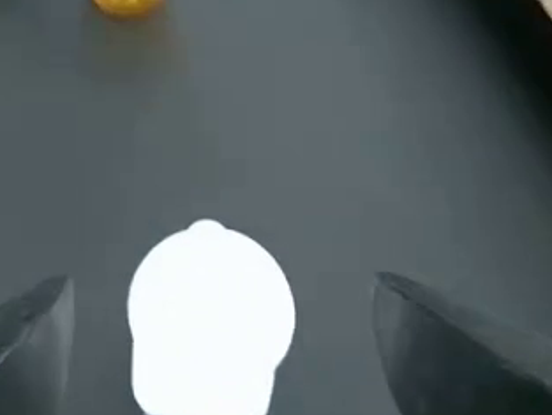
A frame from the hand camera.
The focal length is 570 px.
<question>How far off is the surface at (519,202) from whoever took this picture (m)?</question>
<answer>Somewhere near 0.266m.</answer>
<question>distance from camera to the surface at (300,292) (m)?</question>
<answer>The depth is 0.231m.</answer>
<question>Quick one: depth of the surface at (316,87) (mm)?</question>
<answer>Depth: 275mm.</answer>
